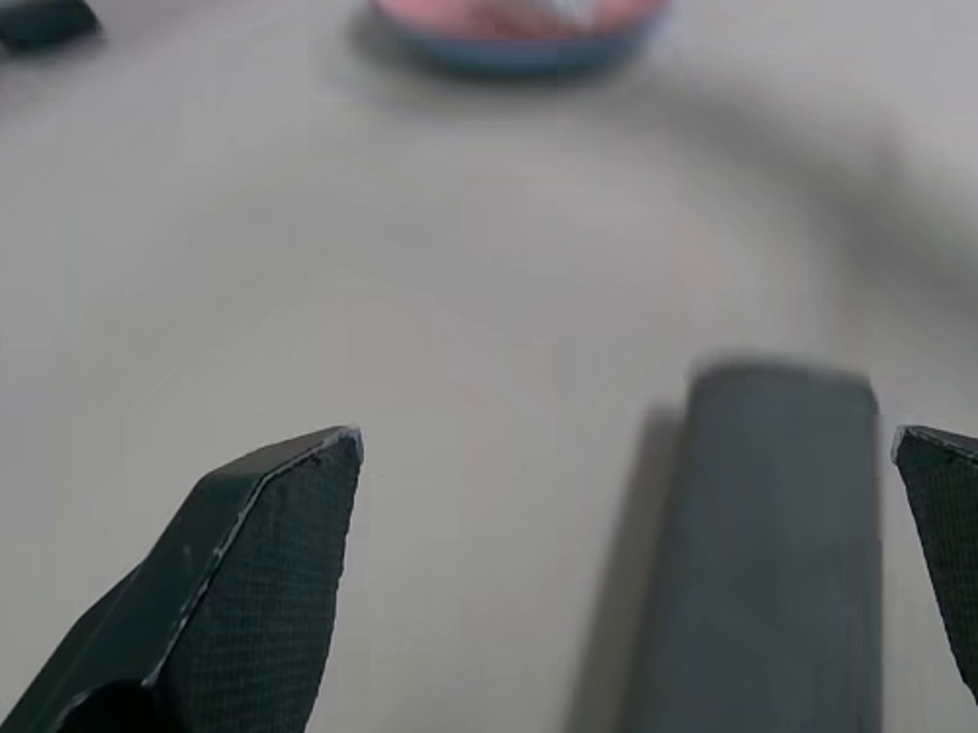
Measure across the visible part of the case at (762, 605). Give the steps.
True span ≈ 5.8 cm
Edge pixels: (642, 605), (881, 605)
Apparent span = 881 - 642 = 239 px
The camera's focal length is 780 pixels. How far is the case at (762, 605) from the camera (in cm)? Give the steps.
Distance = focal length * true span / apparent span = 780 * 5.8 / 239 = 18.9 cm
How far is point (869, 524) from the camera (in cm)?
20.1
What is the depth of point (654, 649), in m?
0.181
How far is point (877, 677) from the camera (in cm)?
17.4
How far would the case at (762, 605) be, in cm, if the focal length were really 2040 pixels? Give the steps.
Distance = focal length * true span / apparent span = 2040 * 5.8 / 239 = 49.5 cm
